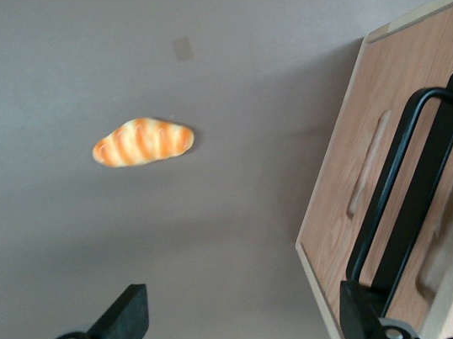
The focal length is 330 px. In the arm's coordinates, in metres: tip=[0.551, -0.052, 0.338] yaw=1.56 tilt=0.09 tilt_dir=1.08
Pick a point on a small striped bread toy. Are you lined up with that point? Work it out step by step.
Small striped bread toy: pixel (142, 141)
Where the gripper would land: (237, 157)
Offset right in the picture ≈ -0.125 m
Offset up in the picture ≈ 0.031 m
Picture right, in the arm's axes = (cos(yaw), sin(yaw)) = (cos(1.56), sin(1.56)) = (0.011, 1.000)
Picture up, in the arm's axes = (-sin(yaw), cos(yaw)) = (-1.000, 0.011)
Move = offset right × picture right + offset up × picture up = -0.125 × (0.011, 1.000) + 0.031 × (-1.000, 0.011) = (-0.032, -0.125) m
Goal = tip + move = (0.551, -0.052) + (-0.032, -0.125) = (0.519, -0.177) m
Length of the move = √((-0.032)² + (-0.125)²) = 0.129 m
Lined up (within 0.02 m)? 0.129 ≥ 0.02, so no
